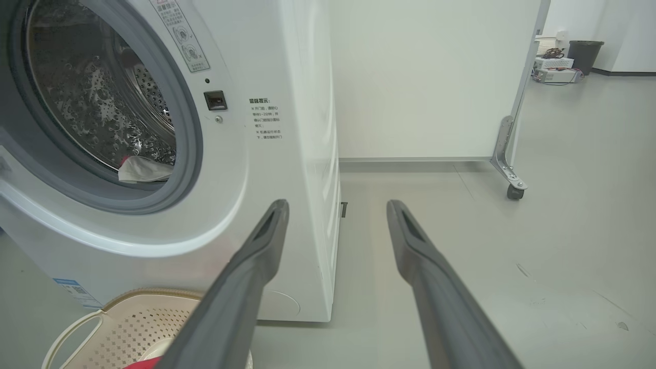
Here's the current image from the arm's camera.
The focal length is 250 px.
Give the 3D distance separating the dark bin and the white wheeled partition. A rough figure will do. roughly 2.2 metres
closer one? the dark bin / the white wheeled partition the white wheeled partition
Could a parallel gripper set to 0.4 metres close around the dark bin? yes
